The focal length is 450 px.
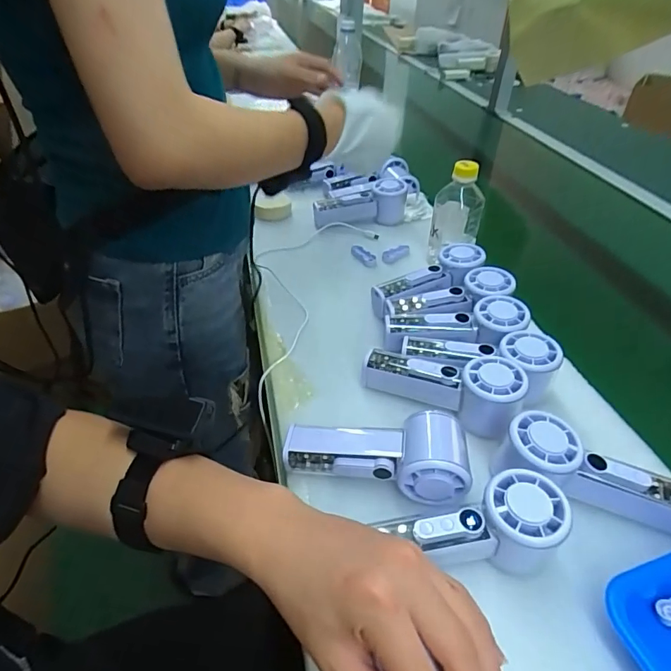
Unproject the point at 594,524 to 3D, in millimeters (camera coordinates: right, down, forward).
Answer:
(209, 152, 364)

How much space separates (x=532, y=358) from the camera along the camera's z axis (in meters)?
0.43

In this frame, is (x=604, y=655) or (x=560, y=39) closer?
(x=604, y=655)

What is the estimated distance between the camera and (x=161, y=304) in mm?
507

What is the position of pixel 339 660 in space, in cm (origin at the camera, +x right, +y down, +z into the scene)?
(0.2, 16.8, 23.4)

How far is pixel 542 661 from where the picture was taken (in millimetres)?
295

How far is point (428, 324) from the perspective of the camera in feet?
1.65

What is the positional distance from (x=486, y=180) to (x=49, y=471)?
3.911 ft

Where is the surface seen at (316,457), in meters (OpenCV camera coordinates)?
(-0.017, 0.104, 0.386)

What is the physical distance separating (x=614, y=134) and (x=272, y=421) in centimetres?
124.3

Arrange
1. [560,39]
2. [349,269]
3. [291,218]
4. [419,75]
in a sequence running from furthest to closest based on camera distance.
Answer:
[419,75] → [291,218] → [349,269] → [560,39]

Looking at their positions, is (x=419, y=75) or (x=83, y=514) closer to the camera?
(x=83, y=514)

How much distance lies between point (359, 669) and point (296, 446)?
17.8 centimetres

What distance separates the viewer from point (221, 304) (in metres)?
0.56

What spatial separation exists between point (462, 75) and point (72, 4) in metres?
1.70

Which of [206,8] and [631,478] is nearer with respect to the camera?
[631,478]

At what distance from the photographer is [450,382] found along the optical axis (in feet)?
1.41

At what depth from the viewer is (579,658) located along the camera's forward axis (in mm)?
295

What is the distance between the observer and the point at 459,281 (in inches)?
21.78

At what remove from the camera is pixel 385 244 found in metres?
0.69

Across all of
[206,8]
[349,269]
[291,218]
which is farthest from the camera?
[291,218]

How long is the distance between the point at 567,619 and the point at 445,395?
7.68 inches

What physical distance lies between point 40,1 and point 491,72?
1.64m
